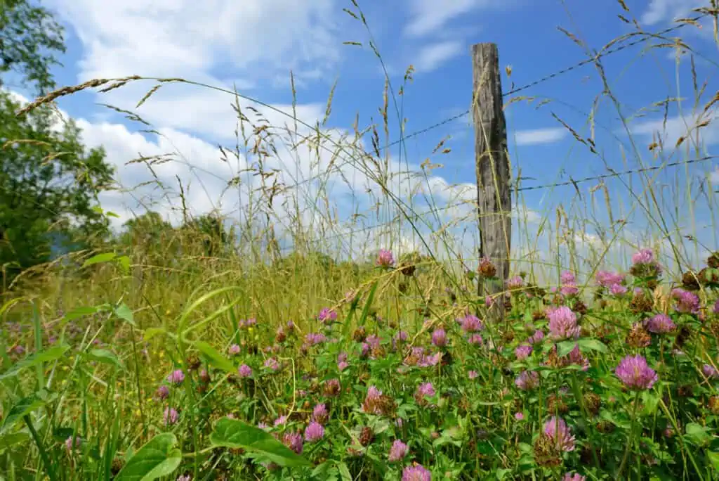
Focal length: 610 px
Q: I'm curious how wide the weathered wood post at pixel (x=491, y=171) is. (in m)
A: 0.1m
Q: From where this photo was taken, how far away is the weathered wood post at pixel (x=491, y=171) in m?
A: 2.3m
